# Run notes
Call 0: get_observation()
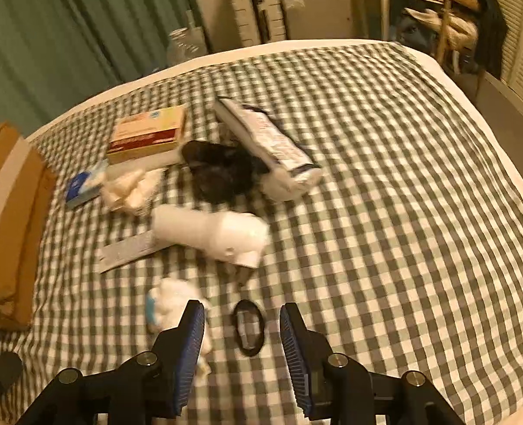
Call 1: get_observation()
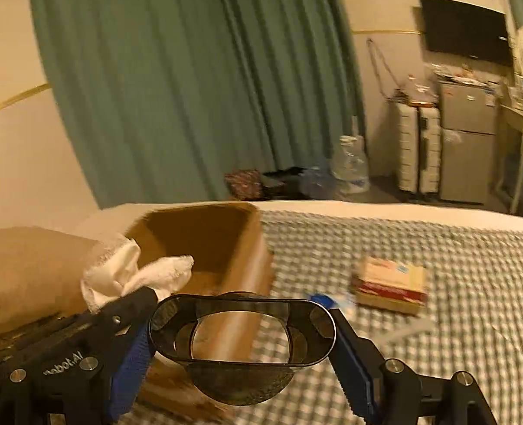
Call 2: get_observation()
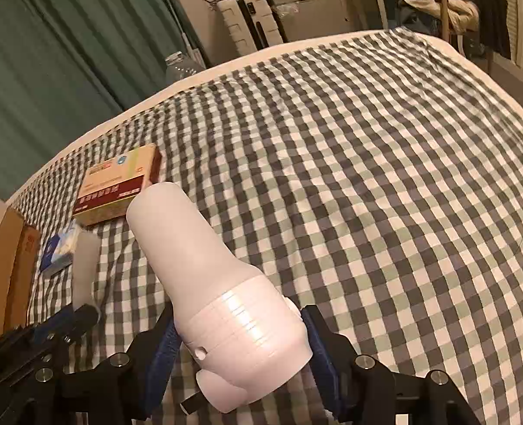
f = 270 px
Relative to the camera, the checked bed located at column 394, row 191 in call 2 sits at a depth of 18.0 centimeters.
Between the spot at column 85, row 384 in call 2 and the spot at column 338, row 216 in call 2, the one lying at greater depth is the spot at column 338, row 216 in call 2.
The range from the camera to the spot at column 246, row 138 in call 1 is 210.7 centimeters.
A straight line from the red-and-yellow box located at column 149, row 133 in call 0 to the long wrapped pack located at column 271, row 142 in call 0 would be 17.1 centimeters long.
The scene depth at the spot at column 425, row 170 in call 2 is 18.1 centimeters.
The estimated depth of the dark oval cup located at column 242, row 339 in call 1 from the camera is 28.8 centimeters.
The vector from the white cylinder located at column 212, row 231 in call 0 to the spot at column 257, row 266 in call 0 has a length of 5.2 centimeters.
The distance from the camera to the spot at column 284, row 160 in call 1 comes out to 232.1 centimeters.
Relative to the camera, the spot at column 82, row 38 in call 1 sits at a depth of 75.7 centimeters.
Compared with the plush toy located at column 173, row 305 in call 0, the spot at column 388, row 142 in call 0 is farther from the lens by 9.8 centimeters.
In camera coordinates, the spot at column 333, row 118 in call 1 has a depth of 196.7 centimeters.
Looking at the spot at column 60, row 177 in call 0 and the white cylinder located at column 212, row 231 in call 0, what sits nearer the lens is the white cylinder located at column 212, row 231 in call 0.
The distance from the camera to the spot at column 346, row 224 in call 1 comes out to 50.7 centimeters.
